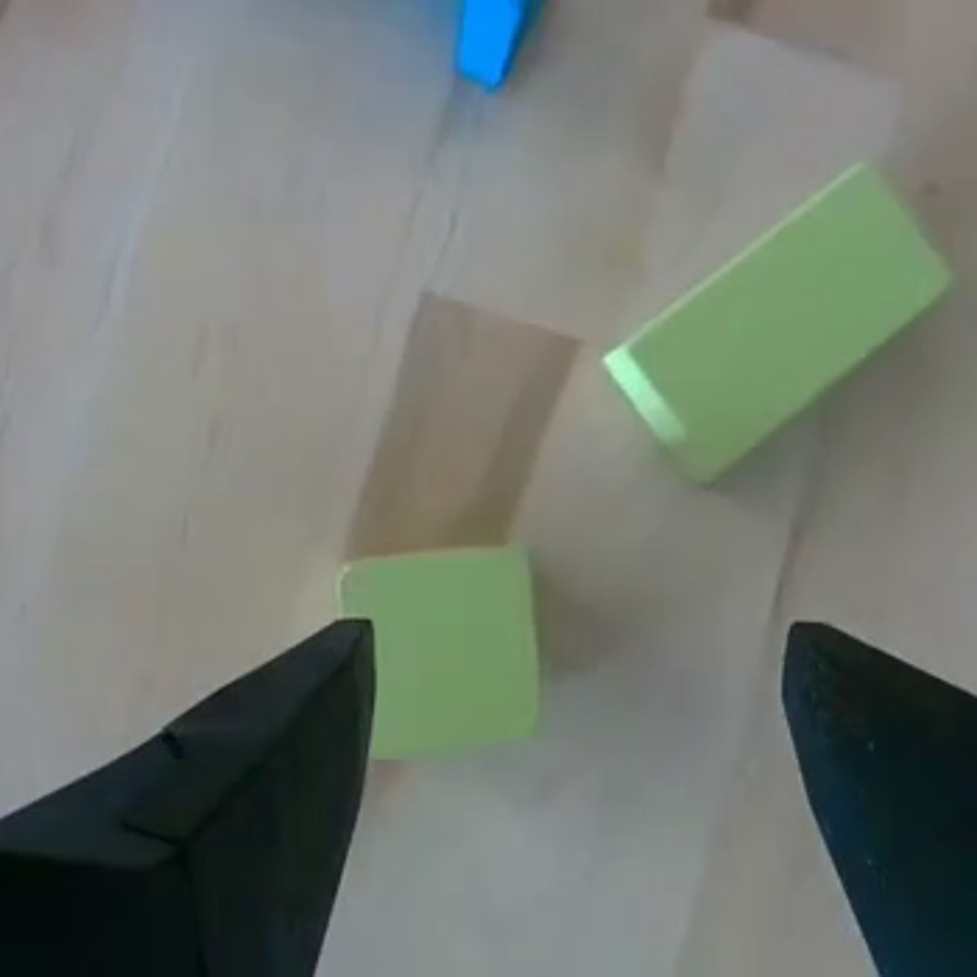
(1) If you convert top-origin pixel y to y-up coordinates using y' = height - y, which has the larger y', the small yellow-green cube at column 445, row 649 or the longer yellow-green block at column 780, row 322? Format: JSON
Solution: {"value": "the longer yellow-green block"}
(2) If a cursor that belongs on the longer yellow-green block at column 780, row 322 sat on the small yellow-green cube at column 445, row 649 instead, which way would it be off, left or right? Format: JSON
Solution: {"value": "left"}
(3) Suppose the longer yellow-green block at column 780, row 322 is centered in the frame; which way should the camera turn to center the small yellow-green cube at column 445, row 649 instead, left or right? Format: JSON
Solution: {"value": "left"}
